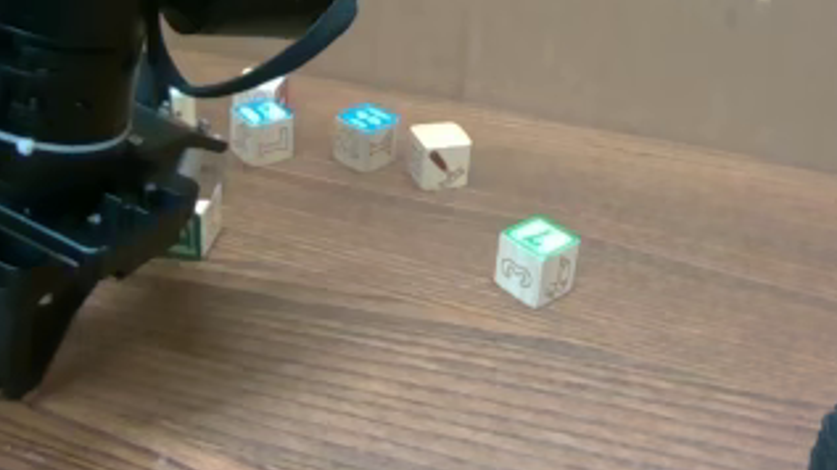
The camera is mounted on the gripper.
Input: If you cropped inward from the right edge of this photo, which would be cut off first, the wooden cube at (x=368, y=128) or the small cube at (x=537, y=246)?
a. the wooden cube
b. the small cube
Output: b. the small cube
Input: Which way, rightward or leftward in the camera's view, must the teal-faced cube at (x=262, y=120) be slid to knock into the small cube at (x=537, y=246)?
a. leftward
b. rightward
Output: b. rightward
Input: Turn the image a quarter turn counterclockwise. Which of the small cube at (x=537, y=246) or the teal-faced cube at (x=262, y=120) would then be further left?
a. the teal-faced cube
b. the small cube
Output: a. the teal-faced cube
